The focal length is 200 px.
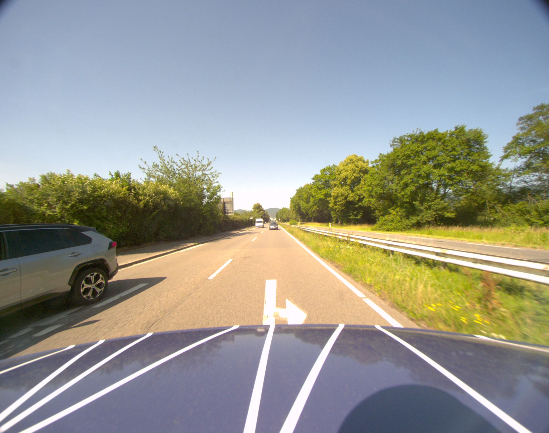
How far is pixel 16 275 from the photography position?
300cm

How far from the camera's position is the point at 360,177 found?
47659mm

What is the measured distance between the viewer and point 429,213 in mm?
22801

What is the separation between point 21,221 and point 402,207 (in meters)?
30.9

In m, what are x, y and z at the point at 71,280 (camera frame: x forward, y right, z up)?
(3.73, -3.78, -1.19)

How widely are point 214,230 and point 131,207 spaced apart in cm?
1694

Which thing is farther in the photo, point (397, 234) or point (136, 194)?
point (397, 234)

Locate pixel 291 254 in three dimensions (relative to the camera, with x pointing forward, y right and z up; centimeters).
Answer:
(1266, 106, -240)

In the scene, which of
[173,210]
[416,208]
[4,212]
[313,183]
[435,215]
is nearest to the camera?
[4,212]

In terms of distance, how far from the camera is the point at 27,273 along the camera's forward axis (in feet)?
10.3

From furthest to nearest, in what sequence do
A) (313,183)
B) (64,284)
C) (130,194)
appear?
(313,183)
(130,194)
(64,284)

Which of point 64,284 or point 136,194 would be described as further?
point 136,194

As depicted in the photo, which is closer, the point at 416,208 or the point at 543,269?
the point at 543,269

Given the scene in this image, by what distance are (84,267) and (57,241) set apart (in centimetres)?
67

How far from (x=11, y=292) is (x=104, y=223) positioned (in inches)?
351

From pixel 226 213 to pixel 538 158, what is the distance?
38207 millimetres

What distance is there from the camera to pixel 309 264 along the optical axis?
31.5 ft

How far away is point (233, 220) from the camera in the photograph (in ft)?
136

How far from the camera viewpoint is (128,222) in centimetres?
1197

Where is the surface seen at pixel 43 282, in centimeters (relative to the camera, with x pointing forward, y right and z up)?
(328, -379, -109)

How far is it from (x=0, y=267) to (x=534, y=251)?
23082 mm

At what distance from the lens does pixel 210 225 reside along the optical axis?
2452 cm

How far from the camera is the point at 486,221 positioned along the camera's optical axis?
25328 millimetres
